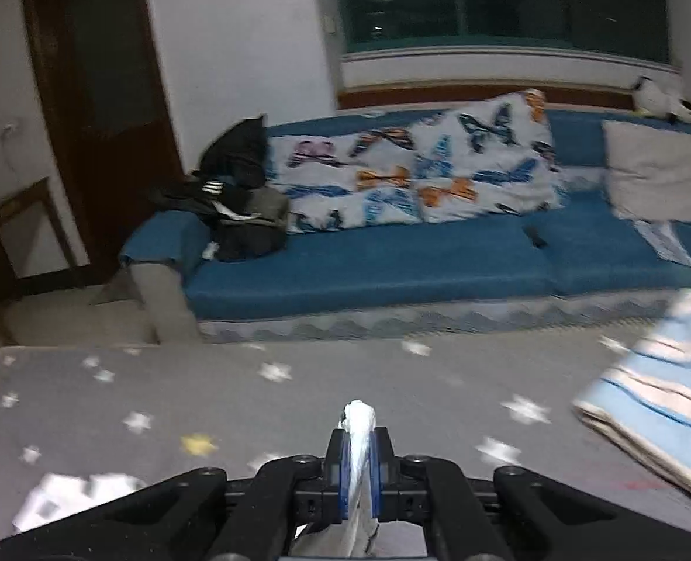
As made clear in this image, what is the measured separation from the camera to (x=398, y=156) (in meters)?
1.607

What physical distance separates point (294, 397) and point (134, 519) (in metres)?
0.311

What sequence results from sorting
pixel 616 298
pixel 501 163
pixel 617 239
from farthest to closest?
pixel 501 163, pixel 617 239, pixel 616 298

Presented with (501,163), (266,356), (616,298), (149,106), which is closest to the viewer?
(266,356)

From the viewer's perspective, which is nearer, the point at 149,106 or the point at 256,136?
the point at 256,136

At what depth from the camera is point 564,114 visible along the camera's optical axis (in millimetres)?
1524

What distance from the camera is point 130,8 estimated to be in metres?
1.691

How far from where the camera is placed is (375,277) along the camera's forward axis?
3.975 feet

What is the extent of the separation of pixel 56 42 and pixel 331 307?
7.286ft

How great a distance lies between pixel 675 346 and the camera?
12.05 inches

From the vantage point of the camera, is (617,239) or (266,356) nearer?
(266,356)

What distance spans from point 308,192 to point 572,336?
135.2 centimetres

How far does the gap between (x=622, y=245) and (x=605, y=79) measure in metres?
1.330

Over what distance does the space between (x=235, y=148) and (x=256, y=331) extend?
2.728 feet

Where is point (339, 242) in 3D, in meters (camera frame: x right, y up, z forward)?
(-0.019, 0.127, 1.448)

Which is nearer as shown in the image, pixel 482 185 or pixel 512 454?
pixel 512 454

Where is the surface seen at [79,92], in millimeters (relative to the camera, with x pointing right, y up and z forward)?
(-1454, 1088, 1924)

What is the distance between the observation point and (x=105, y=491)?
272mm

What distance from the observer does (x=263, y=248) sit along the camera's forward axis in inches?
55.76

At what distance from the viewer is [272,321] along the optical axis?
4.128 ft

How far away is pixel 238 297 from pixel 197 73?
3.991ft

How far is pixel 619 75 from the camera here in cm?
188.6

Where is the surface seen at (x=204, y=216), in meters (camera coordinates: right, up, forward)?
(-0.475, 0.225, 1.426)
